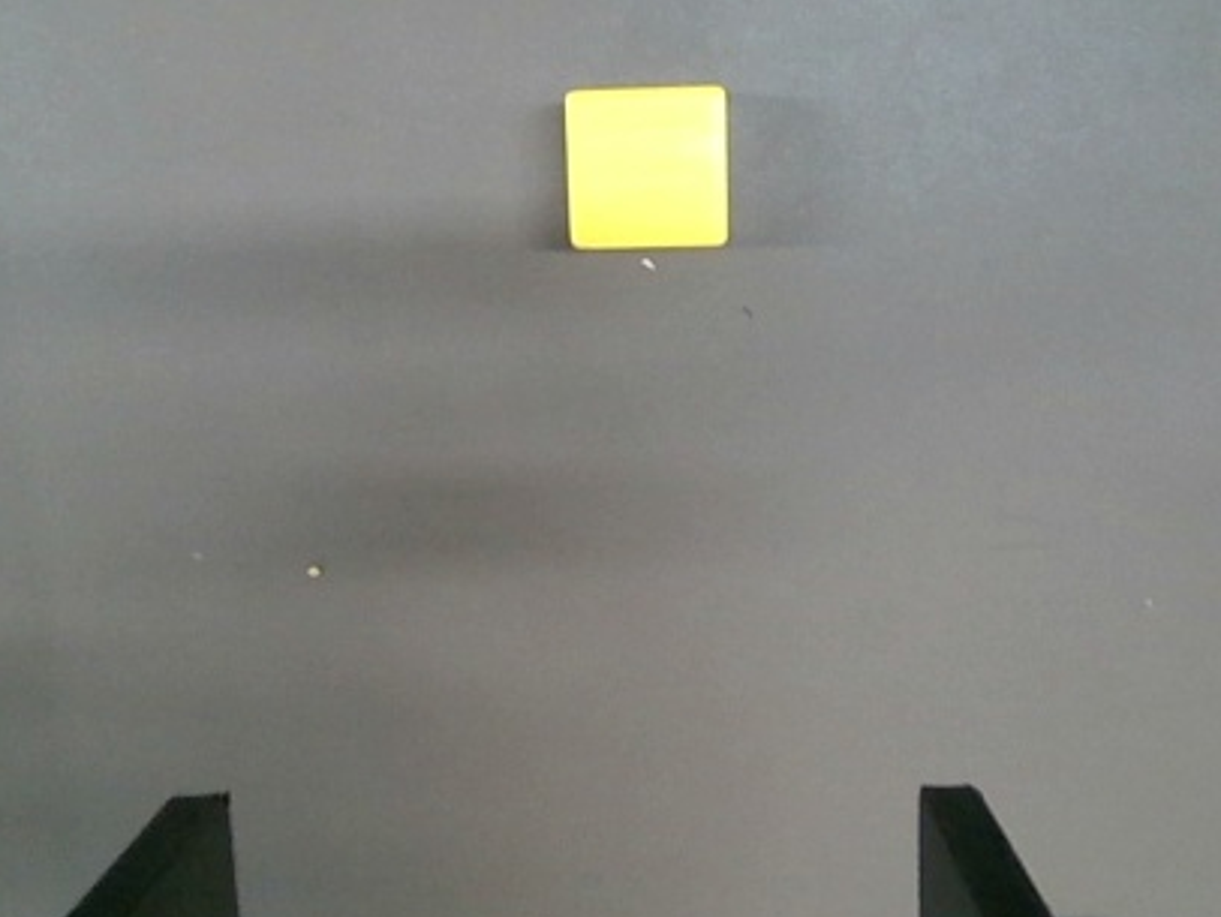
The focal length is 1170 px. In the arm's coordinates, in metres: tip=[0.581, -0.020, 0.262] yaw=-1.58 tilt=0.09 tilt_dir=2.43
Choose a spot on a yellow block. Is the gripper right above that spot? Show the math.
Yellow block: pixel (648, 166)
Where the gripper would land: (659, 415)
Gap right in the image ≈ -0.001 m
Gap up in the image ≈ 0.089 m
Image right, in the arm's axes = (cos(yaw), sin(yaw)) = (cos(-1.58), sin(-1.58)) = (-0.009, -1.000)
Image up, in the arm's axes = (-sin(yaw), cos(yaw)) = (1.000, -0.009)
Move = gap right × image right + gap up × image up = -0.001 × (-0.009, -1.000) + 0.089 × (1.000, -0.009) = (0.089, 0.000) m
Goal = tip + move = (0.581, -0.020) + (0.089, 0.000) = (0.670, -0.020) m
Distance to move = √(0.089² + 0.000²) = 0.089 m
Lined up (within 0.02 m)? 0.089 ≥ 0.02, so no
